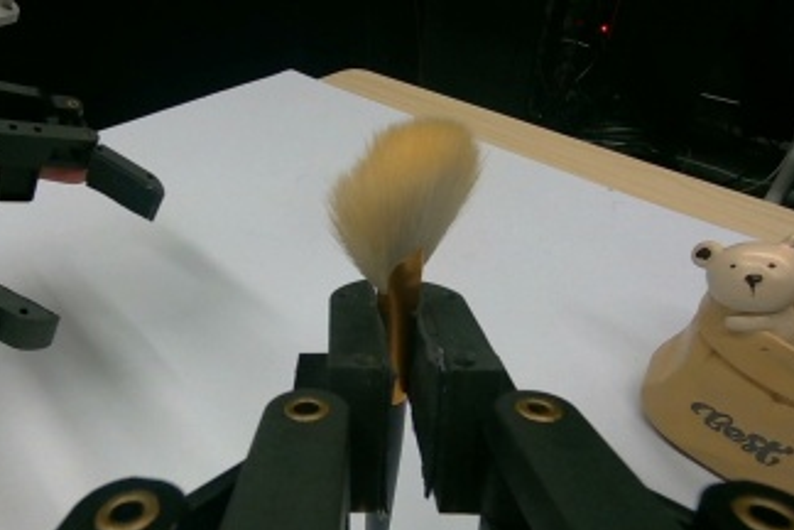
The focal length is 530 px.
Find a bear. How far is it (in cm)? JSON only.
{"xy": [758, 271], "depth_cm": 17.5}
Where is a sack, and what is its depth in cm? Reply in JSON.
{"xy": [753, 396], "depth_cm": 19.2}
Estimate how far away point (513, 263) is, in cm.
34.0
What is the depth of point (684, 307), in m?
0.303
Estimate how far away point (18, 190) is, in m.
0.261
